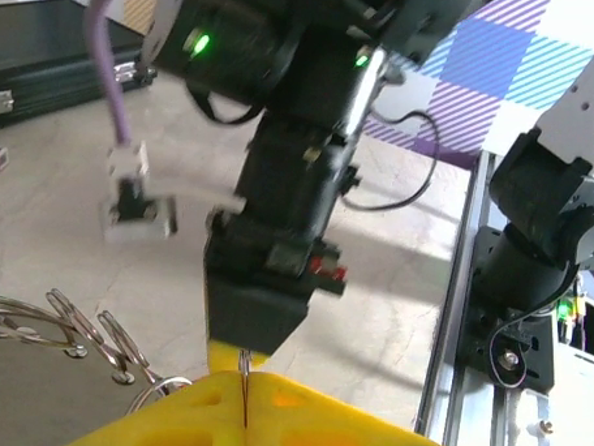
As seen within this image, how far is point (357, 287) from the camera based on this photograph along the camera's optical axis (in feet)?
1.493

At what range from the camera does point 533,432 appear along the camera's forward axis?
377 millimetres

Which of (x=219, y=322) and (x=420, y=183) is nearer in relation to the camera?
(x=219, y=322)

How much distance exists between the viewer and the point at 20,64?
1.688ft

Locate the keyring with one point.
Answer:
(5,327)

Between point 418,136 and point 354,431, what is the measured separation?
2.419ft

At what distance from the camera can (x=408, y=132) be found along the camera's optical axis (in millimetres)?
775

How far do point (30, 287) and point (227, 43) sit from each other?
0.836ft

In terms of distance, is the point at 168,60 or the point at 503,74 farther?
the point at 503,74

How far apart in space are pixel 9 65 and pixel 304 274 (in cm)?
44.1

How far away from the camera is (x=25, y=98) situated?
527 millimetres

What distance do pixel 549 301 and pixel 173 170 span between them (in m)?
0.370

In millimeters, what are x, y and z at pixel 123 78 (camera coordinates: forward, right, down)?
(631, -223, -185)

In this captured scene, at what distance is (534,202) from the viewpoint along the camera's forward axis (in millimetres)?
398

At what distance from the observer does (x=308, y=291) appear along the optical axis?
10.65 inches

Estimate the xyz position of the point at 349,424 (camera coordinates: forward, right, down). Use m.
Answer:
(0.074, 0.007, 0.028)

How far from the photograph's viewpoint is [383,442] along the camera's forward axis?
0.069 m

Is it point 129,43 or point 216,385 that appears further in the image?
point 129,43
